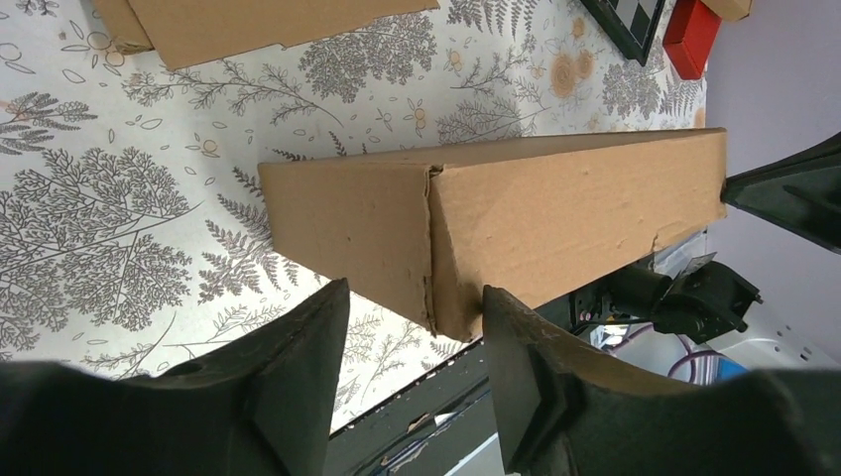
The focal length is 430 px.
- Camera-to-box at pixel (524,215) range? Round it.
- about 17 centimeters
- State the lateral offset of the box at pixel (524,215) with respect to the gripper tips. Round it.
- right 4 centimeters
